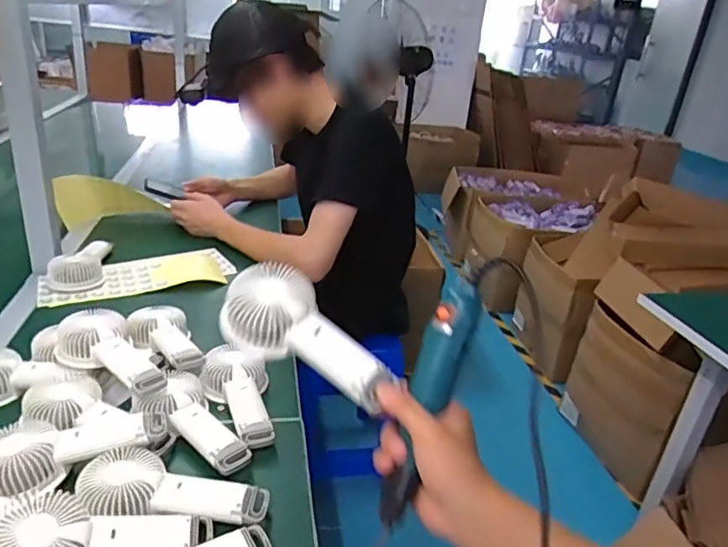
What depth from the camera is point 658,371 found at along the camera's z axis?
55.70 inches

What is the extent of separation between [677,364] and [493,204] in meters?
1.22

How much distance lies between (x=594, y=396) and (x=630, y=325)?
0.25 m

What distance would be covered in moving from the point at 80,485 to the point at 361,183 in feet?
2.52

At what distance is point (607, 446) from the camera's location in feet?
5.48

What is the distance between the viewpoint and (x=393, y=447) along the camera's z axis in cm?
44.8

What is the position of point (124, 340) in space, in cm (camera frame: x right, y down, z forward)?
(-29.6, 8.3, 68.0)

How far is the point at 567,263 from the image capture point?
6.143ft

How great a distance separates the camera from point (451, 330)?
0.46 m

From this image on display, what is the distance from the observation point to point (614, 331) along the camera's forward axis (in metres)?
1.54

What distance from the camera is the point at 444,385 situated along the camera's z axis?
0.45 meters

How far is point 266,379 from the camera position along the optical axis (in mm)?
724

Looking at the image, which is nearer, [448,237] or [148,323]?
[148,323]

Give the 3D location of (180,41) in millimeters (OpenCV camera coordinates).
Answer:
(-802, -1011, 2398)

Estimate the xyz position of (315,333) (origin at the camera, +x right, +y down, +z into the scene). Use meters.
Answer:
(-0.043, 0.053, 0.485)

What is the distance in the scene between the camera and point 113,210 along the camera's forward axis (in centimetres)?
116.0

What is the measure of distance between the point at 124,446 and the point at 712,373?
1.00 metres

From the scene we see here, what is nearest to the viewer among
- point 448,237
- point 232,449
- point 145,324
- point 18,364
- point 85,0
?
point 232,449

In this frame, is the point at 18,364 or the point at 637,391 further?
the point at 637,391

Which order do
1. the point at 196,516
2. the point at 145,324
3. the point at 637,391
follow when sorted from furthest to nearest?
the point at 637,391 > the point at 145,324 > the point at 196,516

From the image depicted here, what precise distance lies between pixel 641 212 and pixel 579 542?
1507 mm

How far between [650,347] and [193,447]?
125.9cm

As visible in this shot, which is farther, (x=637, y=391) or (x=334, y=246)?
(x=637, y=391)
